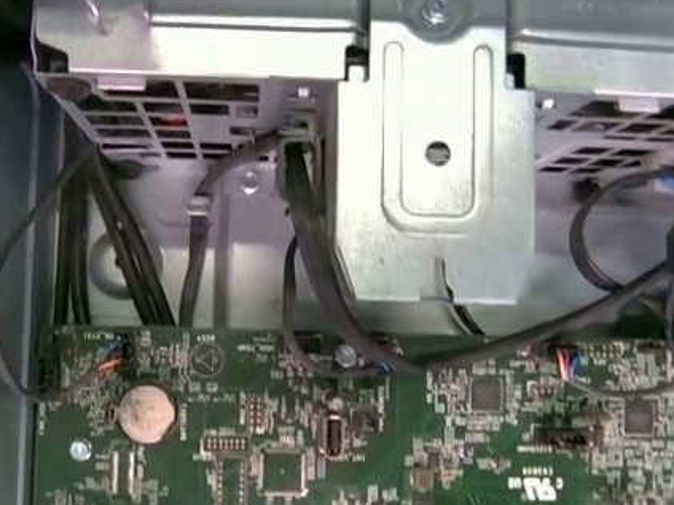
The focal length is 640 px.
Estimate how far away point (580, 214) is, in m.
0.223
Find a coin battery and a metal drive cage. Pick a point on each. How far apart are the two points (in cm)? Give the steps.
Coin battery: at (145, 411), depth ≈ 22.0 cm
Metal drive cage: at (437, 140), depth ≈ 15.0 cm
Difference in the image plane ≈ 11.3 cm
Depth difference = 22.0 - 15.0 = 7.0 cm
Straight-line distance = √(difference in the image plane² + depth difference²) = √(11.3² + 7.0²) = 13.3 cm
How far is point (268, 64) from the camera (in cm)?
15.2
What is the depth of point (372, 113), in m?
0.150
